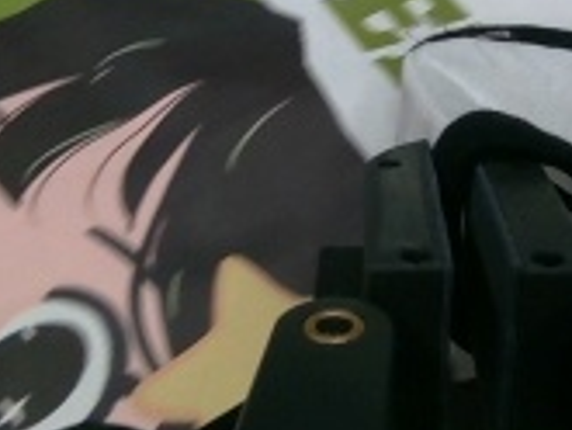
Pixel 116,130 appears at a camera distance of 146 millimetres.
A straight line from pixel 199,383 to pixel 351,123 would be 53 millimetres long.
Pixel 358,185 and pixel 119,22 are 66 millimetres apart.
